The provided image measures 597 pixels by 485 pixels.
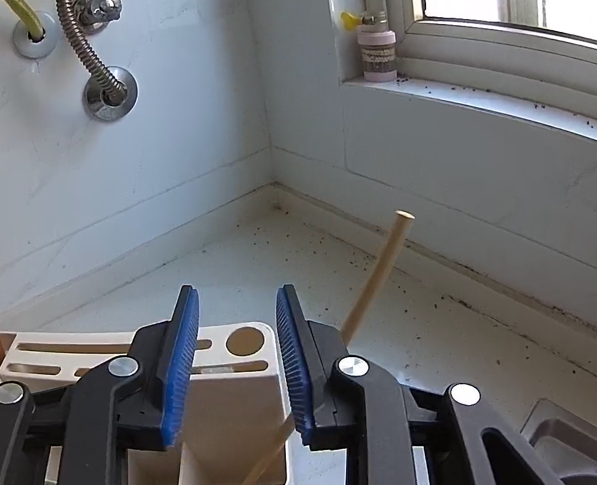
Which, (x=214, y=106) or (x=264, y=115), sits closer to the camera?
(x=214, y=106)

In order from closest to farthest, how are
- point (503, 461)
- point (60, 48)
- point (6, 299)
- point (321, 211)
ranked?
1. point (503, 461)
2. point (60, 48)
3. point (6, 299)
4. point (321, 211)

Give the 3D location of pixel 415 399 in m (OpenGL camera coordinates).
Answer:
(0.028, -0.037, -0.081)

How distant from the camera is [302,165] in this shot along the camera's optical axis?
0.53 m

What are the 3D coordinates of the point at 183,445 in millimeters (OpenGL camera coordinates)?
(-61, -120, -189)

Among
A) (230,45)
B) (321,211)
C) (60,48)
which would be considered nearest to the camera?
(60,48)

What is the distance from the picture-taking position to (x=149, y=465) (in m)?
0.21

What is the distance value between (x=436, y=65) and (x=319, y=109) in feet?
0.52

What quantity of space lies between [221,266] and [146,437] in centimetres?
43.3

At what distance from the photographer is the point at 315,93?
0.44m

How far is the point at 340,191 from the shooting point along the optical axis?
49.5 cm

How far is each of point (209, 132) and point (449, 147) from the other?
0.31 metres

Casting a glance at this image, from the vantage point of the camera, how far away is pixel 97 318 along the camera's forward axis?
0.42m

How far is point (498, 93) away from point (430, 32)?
0.10m

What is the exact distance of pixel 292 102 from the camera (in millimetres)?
479

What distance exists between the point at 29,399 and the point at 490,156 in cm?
36.5

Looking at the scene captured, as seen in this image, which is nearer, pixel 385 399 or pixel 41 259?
pixel 385 399

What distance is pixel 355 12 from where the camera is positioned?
0.36m

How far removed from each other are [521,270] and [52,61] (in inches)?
21.08

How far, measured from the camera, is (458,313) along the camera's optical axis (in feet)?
1.27

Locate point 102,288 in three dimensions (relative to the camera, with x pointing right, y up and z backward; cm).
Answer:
(-25.5, -6.6, -44.8)

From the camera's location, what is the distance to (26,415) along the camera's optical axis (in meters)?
0.06

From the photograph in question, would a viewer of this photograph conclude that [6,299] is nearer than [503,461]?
No
